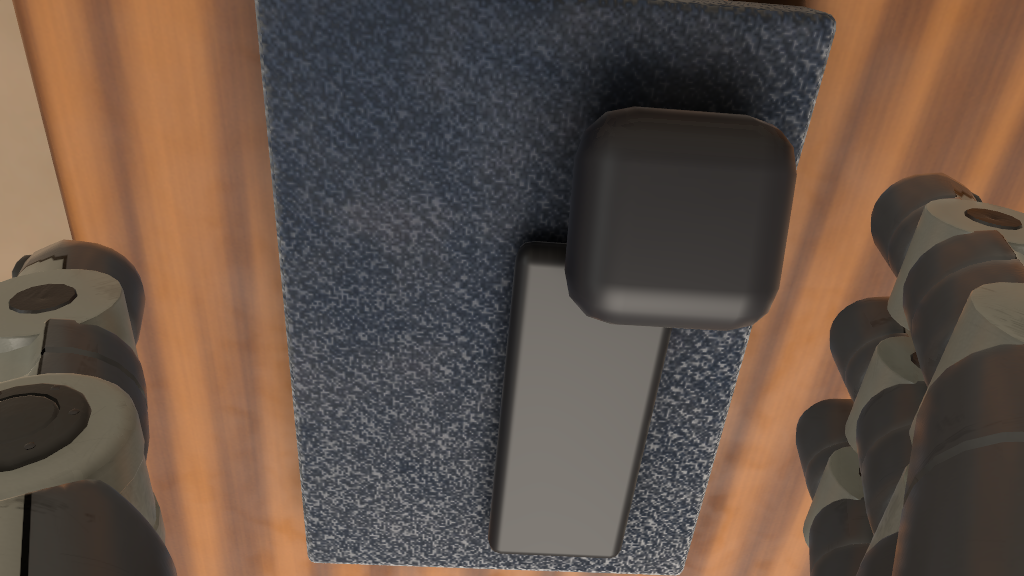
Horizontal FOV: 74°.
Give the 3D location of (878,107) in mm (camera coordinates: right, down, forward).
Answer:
(178, -87, 329)

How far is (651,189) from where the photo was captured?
0.838 ft

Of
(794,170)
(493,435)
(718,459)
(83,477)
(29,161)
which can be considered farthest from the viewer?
(29,161)

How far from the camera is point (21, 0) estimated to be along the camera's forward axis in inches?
11.82

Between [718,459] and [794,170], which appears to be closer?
[794,170]

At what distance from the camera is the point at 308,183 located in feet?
1.00

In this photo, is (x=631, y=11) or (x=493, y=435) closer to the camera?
(x=631, y=11)

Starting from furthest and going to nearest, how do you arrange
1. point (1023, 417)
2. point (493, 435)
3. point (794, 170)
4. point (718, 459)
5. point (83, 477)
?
point (718, 459)
point (493, 435)
point (794, 170)
point (83, 477)
point (1023, 417)

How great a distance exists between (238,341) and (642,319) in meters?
0.24

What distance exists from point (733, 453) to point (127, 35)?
40.3cm

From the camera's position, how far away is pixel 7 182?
45.39 inches

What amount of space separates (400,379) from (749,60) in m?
0.23

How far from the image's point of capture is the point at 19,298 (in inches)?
4.89

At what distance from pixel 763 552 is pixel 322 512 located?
0.991 feet

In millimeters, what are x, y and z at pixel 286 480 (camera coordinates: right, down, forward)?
(-144, 123, 434)

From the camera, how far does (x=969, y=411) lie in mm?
72

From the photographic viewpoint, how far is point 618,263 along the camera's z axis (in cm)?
26.2

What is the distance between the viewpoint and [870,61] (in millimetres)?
318

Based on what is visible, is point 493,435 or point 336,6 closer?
point 336,6

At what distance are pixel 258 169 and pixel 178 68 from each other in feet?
0.18

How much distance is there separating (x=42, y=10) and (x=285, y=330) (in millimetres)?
186

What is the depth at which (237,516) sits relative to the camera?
44.9cm

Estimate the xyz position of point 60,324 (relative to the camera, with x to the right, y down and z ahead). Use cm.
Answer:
(-7.8, 0.6, 11.7)
